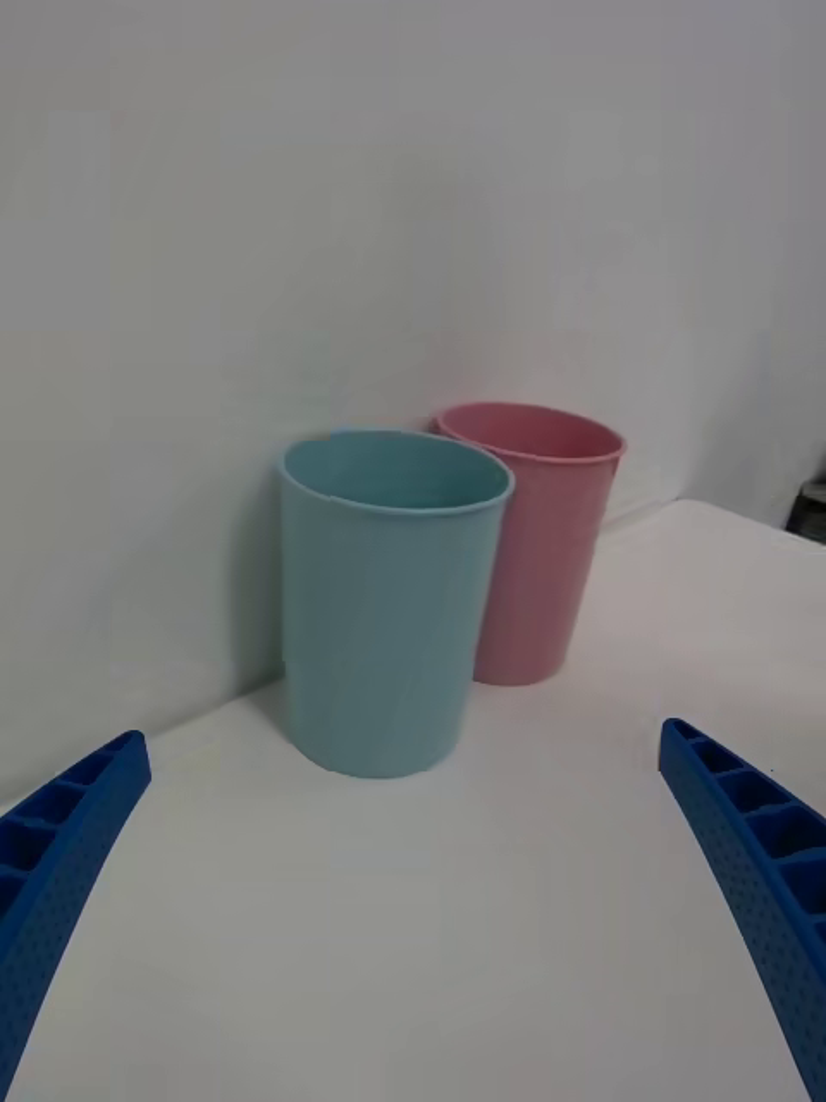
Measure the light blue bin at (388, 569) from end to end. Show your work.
Actual span ~ 26.7 cm
Edge pixels: (397, 431), (397, 775)
Apparent span = 775 - 431 = 344 px
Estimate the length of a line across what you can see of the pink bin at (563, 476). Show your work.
Actual span ~ 24.0 cm
Edge pixels: (525, 405), (564, 654)
Apparent span = sqrt((564 - 525)**2 + (654 - 405)**2) = 252 px
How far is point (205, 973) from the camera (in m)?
0.375
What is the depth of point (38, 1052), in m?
0.334
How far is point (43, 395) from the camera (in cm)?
38.5
